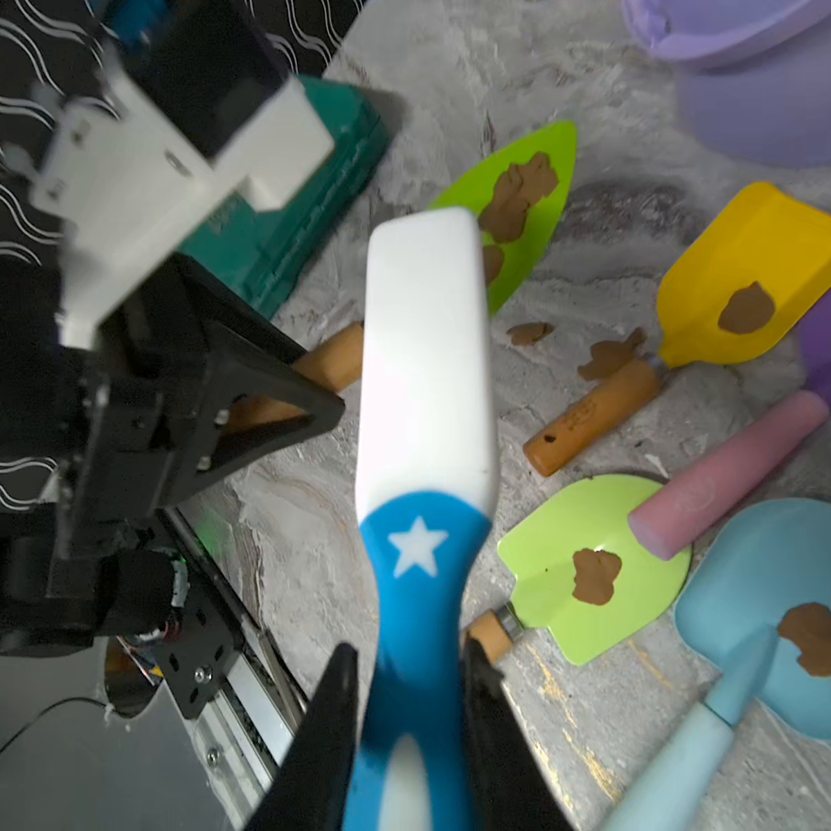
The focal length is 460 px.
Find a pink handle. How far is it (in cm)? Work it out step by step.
Location: (717, 480)
Edge pixels: (641, 543), (819, 396)
Size in the image = sqrt((819 - 641)**2 + (543 - 396)**2) = 231 px
Actual size ~ 10.5 cm
Distance = focal length * actual size / size in the image = 460 * 10.5 / 231 = 20.9 cm
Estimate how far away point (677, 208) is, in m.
0.294
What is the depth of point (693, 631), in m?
0.221
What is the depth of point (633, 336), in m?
0.280
